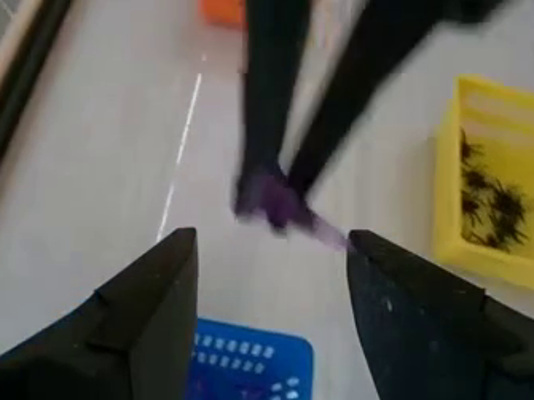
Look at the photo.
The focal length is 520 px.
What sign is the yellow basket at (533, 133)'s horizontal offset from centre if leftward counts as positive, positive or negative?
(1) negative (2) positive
(1) negative
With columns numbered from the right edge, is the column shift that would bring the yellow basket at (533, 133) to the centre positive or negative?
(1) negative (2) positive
(2) positive
